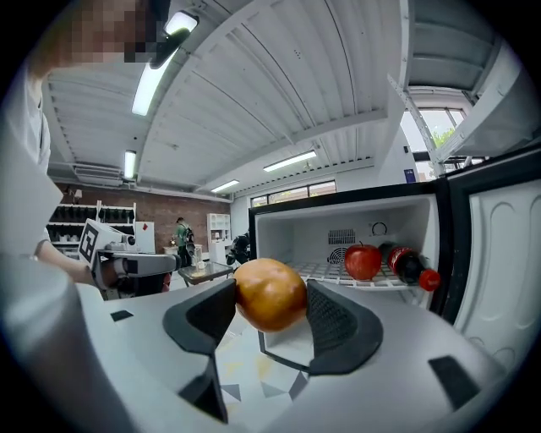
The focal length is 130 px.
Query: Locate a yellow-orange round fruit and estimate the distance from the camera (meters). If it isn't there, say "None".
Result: [271, 293], 0.1 metres
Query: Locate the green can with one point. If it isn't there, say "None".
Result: None
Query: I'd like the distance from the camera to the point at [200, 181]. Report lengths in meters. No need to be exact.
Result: ~3.8 metres
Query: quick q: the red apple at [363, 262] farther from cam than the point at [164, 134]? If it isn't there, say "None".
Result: nope
